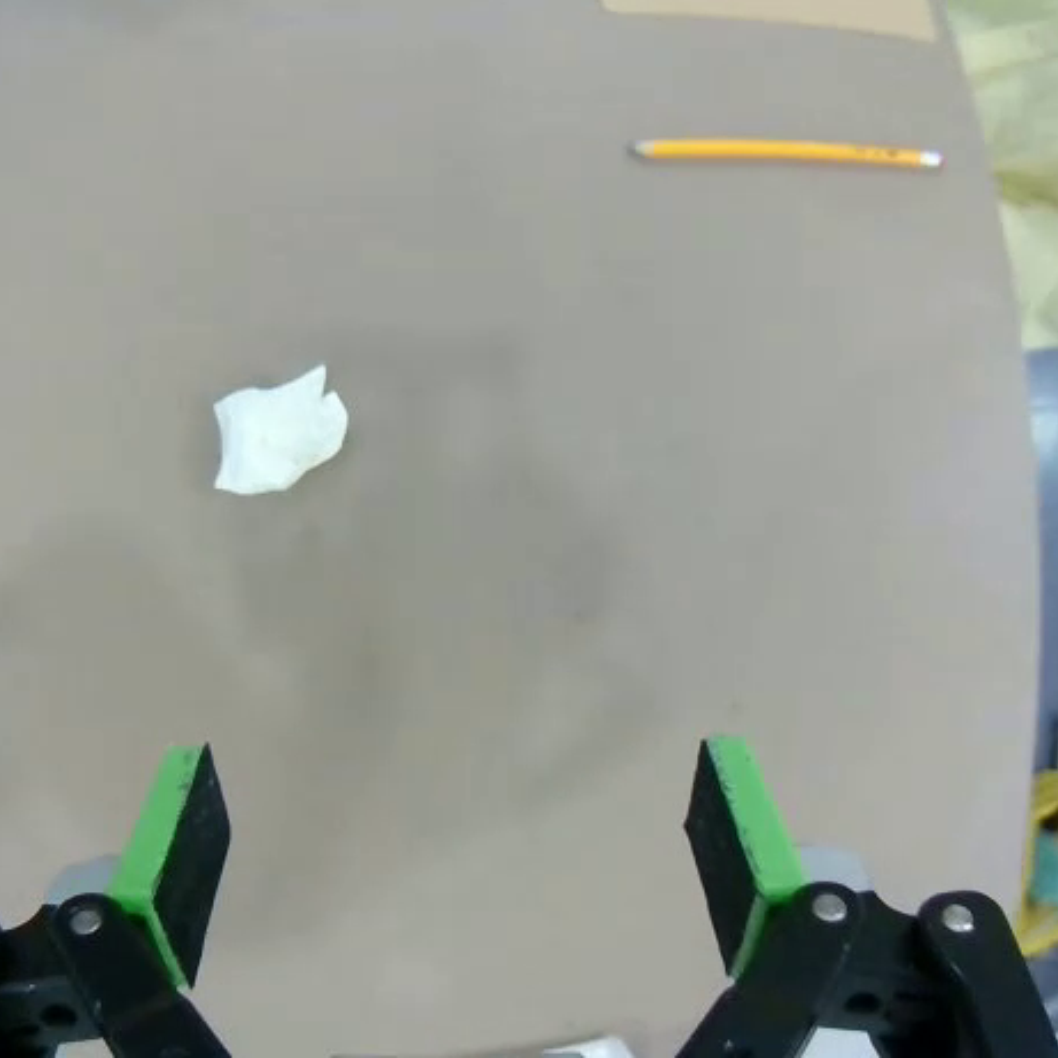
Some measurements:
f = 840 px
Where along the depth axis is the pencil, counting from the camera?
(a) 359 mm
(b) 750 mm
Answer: a
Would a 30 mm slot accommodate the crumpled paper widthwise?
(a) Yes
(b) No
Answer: b
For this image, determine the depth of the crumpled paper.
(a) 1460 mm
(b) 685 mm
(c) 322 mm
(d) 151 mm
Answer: c
